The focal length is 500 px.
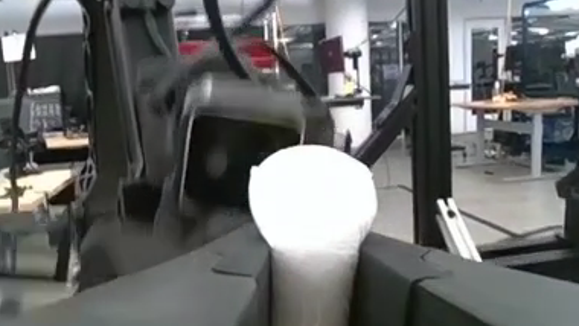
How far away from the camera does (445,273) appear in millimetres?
71

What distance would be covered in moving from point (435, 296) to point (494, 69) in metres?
5.503

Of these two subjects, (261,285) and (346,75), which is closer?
(261,285)

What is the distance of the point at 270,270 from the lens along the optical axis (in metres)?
0.083

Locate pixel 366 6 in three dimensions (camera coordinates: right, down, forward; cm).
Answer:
(72.1, -148.2, 473.7)

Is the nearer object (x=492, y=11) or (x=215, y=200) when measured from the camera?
(x=215, y=200)

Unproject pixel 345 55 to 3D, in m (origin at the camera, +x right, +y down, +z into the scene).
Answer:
(0.461, -0.907, 4.215)

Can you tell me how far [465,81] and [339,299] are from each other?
5.452 metres

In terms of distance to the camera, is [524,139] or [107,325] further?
[524,139]

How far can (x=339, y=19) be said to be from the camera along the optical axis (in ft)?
15.327

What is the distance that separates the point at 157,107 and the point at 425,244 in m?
0.423

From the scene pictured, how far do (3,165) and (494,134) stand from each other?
444.7 centimetres

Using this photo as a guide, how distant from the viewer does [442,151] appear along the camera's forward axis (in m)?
0.576

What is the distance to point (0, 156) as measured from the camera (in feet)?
6.832

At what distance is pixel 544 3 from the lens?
16.245 feet

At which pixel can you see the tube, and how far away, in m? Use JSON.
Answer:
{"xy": [308, 264], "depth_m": 0.082}

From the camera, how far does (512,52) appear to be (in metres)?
5.044

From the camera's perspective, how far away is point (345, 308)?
3.38 inches
